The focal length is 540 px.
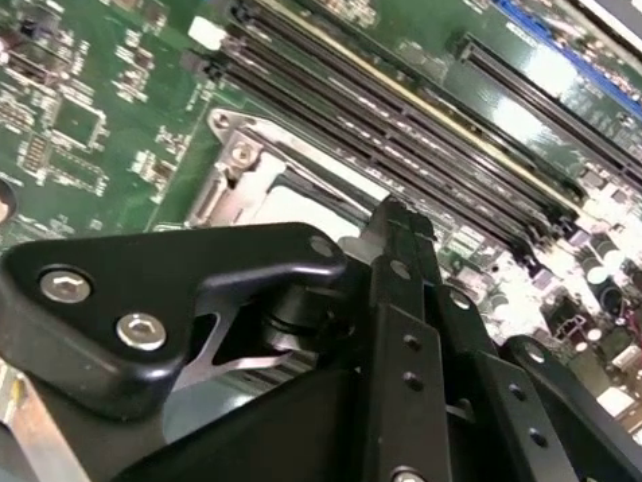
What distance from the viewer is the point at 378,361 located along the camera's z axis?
82 millimetres

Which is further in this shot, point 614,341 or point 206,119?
point 614,341

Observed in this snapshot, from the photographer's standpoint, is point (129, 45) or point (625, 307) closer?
point (129, 45)

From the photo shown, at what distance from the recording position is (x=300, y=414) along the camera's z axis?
0.075 m

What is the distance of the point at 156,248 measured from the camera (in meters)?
0.091

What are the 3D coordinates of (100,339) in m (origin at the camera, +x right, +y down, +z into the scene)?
(-0.028, 0.013, 0.069)

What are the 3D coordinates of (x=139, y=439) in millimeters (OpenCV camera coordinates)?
(-24, 26, 70)

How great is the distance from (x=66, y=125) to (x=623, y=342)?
24.4 cm

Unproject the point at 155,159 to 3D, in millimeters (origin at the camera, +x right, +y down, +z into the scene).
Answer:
(-63, -31, 209)

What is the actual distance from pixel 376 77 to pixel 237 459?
0.149 meters

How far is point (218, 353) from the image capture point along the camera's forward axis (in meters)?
0.102

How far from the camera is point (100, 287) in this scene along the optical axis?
0.254 feet

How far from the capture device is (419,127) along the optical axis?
0.193 m

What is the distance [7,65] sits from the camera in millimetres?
183

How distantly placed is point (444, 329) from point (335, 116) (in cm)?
10.9

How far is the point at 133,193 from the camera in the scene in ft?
0.712

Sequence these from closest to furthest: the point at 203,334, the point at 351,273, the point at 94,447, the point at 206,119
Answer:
the point at 94,447 < the point at 203,334 < the point at 351,273 < the point at 206,119

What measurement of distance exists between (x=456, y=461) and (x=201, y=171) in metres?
0.160

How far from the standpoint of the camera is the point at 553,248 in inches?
7.85

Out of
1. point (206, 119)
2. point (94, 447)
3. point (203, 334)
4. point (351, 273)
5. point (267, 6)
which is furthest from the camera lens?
point (206, 119)

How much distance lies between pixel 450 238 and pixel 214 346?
0.141 meters

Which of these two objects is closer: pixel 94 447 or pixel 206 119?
pixel 94 447
